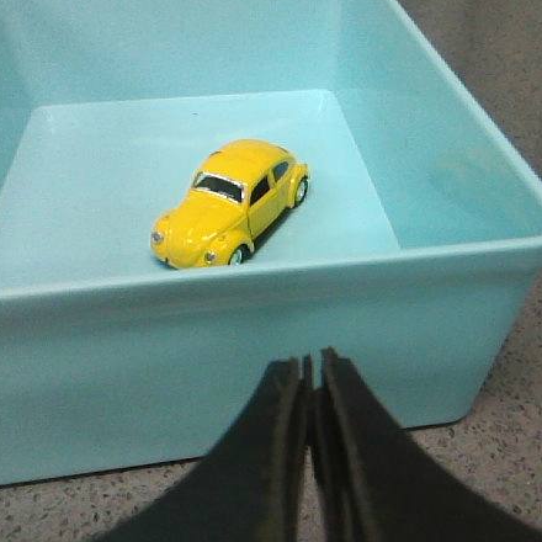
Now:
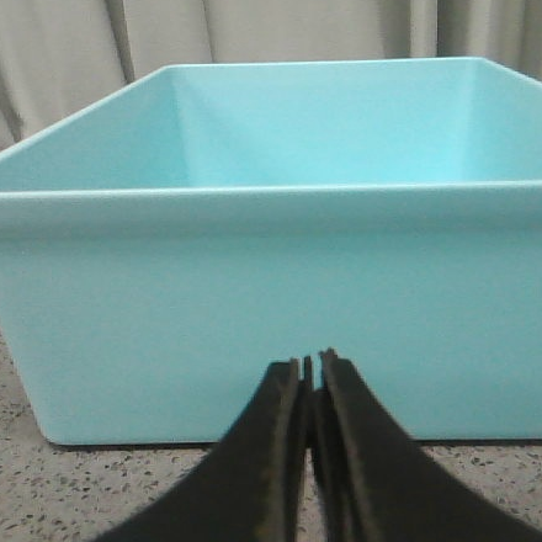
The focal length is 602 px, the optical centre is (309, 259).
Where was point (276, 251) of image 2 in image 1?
[105, 333]
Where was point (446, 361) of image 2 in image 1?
hidden
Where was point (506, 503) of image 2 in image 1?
hidden
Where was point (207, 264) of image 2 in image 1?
[28, 351]
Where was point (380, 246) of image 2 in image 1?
[218, 318]
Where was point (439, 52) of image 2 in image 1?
out of view
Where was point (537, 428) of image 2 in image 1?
hidden
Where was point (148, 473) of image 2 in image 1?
[9, 518]
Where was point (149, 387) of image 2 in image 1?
out of view
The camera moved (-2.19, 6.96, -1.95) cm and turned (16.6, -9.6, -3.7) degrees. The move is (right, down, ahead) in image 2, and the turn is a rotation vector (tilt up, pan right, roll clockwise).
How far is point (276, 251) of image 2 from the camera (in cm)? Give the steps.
Match in image 1: (105, 333)
Lens distortion: small
Without the rotation = (105, 333) rotated by (-16.6, 9.6, 3.7) degrees = (192, 504)
Shift in y = 504 − 251 = 253 px
Pixels from centre = 504 − 259 = 245 px
Depth = (focal length × move down − pixels from centre × move ahead) / shift = (602 × 6.96 − 245 × (-1.95)) / 253 = (4189.92 − (-477.75)) / 253 = 4667.67 / 253 = 18.4 cm
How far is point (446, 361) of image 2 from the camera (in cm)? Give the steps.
Match in image 1: hidden, so can't triangulate
Estimated depth ≈ 20.4 cm
